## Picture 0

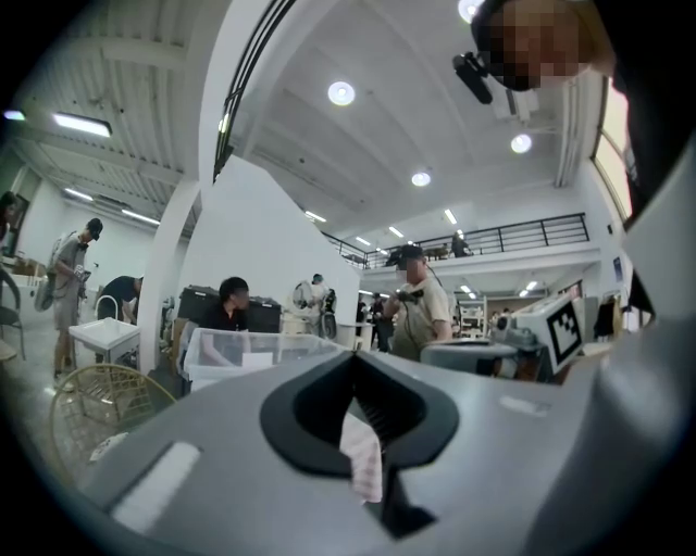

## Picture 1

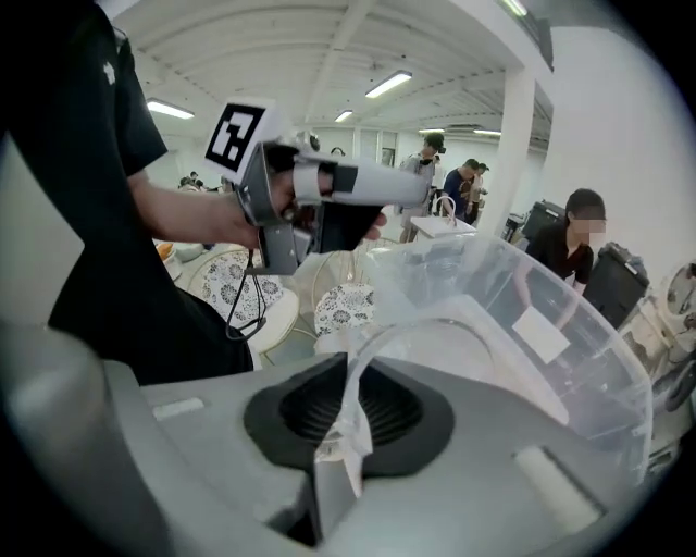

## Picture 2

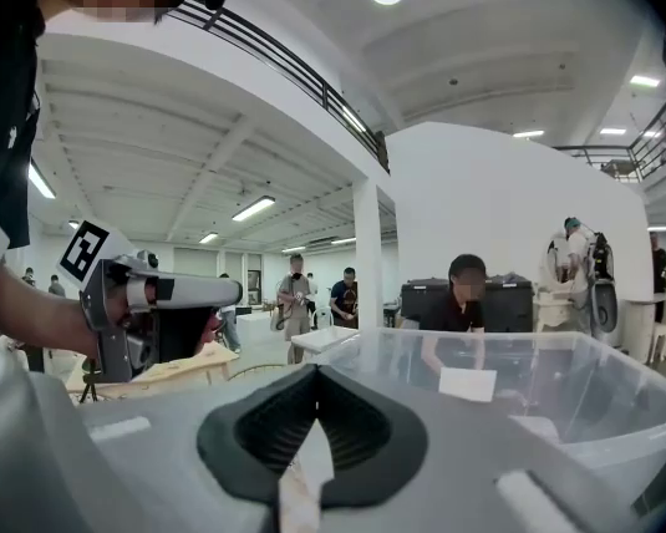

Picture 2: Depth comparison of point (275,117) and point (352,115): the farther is point (352,115).
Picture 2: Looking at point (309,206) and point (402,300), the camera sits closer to point (402,300).
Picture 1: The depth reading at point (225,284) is 0.73 metres.
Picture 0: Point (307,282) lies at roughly 3.43 metres from the camera.
